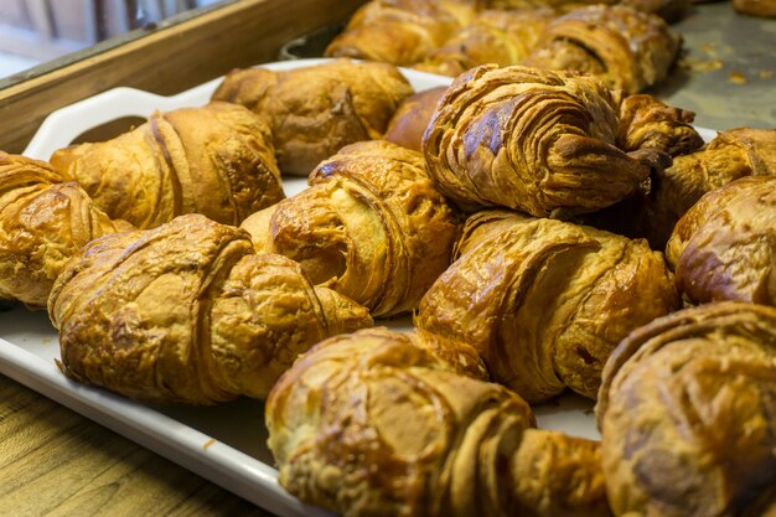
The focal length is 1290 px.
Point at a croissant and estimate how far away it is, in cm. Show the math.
Location: (190, 314)
Opposite edges: (48, 311), (368, 316)
Apparent size = sqrt((368 - 48)^2 + (316 - 311)^2) = 320 px
Physical size: about 12.5 cm
Depth = focal length * physical size / apparent size = 1290 * 12.5 / 320 = 50.4 cm
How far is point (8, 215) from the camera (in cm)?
57.7
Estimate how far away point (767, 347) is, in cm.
44.1
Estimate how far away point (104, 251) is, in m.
0.54
